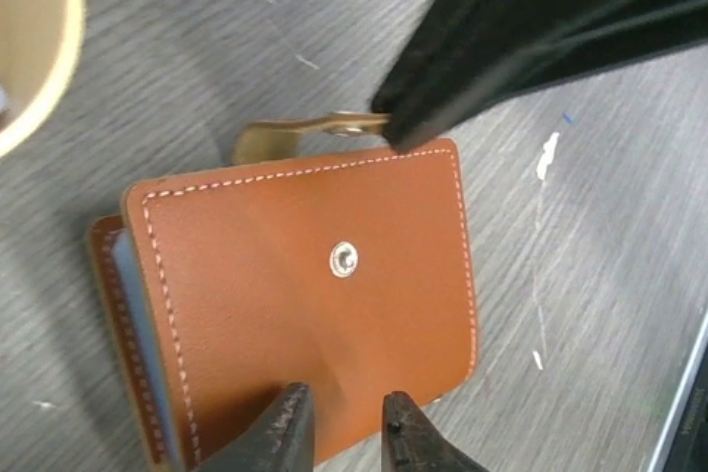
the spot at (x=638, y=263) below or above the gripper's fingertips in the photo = Above
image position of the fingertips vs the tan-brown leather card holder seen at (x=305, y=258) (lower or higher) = Lower
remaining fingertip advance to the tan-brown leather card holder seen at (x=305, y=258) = 2.4 centimetres
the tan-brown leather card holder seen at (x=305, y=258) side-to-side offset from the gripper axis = Left: 0.9 centimetres
